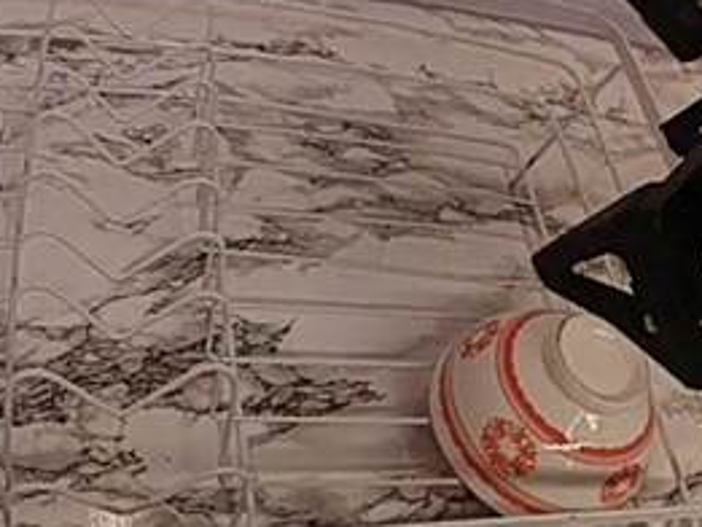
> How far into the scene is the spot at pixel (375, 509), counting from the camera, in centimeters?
39.6cm
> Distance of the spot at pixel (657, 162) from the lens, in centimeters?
63.4cm
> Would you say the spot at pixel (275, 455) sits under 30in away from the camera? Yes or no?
Yes
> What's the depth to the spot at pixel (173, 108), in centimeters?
51.6cm
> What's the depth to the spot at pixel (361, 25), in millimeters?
618mm
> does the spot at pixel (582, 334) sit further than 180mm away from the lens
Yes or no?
Yes
